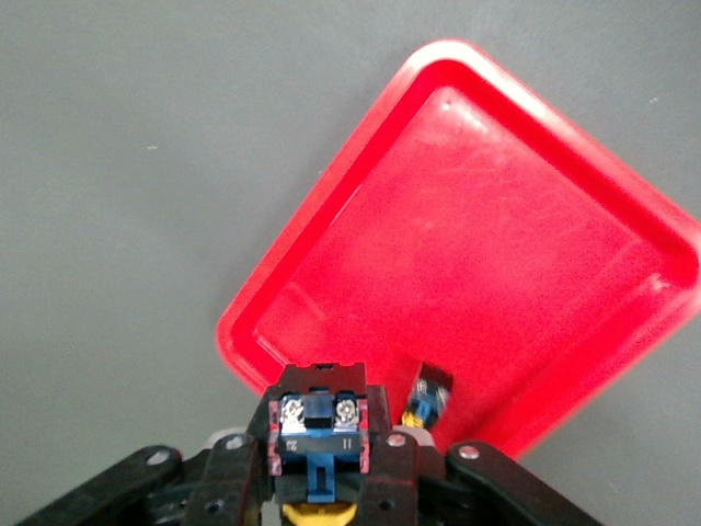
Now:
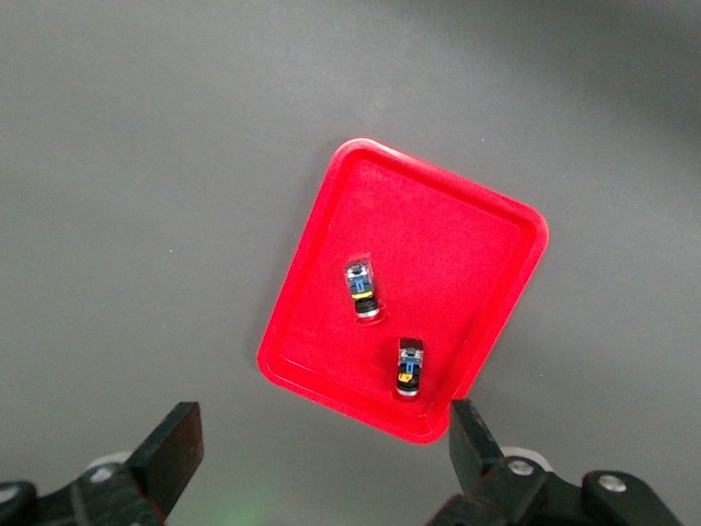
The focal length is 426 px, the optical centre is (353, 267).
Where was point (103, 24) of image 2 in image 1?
out of view
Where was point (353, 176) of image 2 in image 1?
[427, 107]
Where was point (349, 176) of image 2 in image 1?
[423, 105]
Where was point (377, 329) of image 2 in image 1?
[393, 339]
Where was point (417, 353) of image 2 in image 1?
[441, 393]
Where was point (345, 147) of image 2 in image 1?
[427, 52]
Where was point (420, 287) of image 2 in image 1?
[474, 300]
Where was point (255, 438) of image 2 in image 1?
[195, 423]
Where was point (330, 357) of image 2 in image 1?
[317, 355]
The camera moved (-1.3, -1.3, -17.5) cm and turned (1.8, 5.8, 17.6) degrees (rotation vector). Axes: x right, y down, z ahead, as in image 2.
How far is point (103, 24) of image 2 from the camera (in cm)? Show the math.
In image 1: out of view, so can't triangulate
Depth by eye ≈ 50.5 cm
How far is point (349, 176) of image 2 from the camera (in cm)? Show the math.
In image 1: (423, 105)
Lens distortion: small
Corrected for the turn = (423, 105) rotated by (-1.8, -5.8, -17.6) degrees = (330, 114)
Shift in y = 114 - 176 = -62 px
Pixels from centre = 114 - 267 = -153 px
Depth = (focal length × move down - pixels from centre × move ahead) / shift = (426 × (-1.3) - (-153) × (-17.5)) / (-62) = (-553.8 - 2677.5) / (-62) = -3231.3 / (-62) = 52.1 cm
